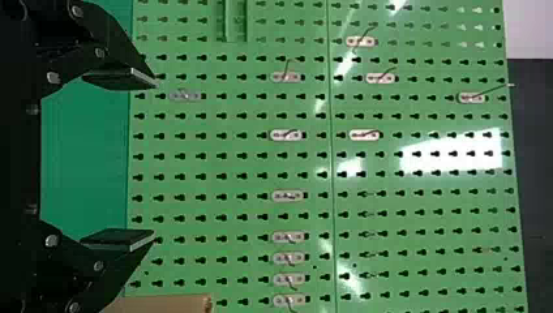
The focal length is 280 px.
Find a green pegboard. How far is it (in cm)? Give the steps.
Location: (406, 214)
Endpoints: (131, 156), (513, 156)
Size in the image = 513 − 131 = 382 px
Real size ≈ 109.8 cm
Distance = focal length × real size / size in the image = 280 × 109.8 / 382 = 80.5 cm
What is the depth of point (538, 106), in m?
0.91
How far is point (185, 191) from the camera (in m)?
0.76
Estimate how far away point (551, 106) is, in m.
0.91
